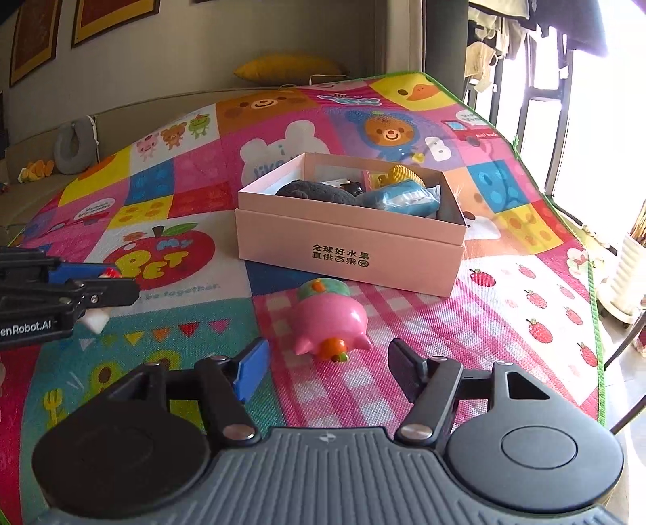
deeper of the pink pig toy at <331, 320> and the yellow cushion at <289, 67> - the yellow cushion
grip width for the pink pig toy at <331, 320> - 5 centimetres
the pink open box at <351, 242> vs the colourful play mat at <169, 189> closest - the pink open box
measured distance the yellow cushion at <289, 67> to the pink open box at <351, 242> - 102 centimetres
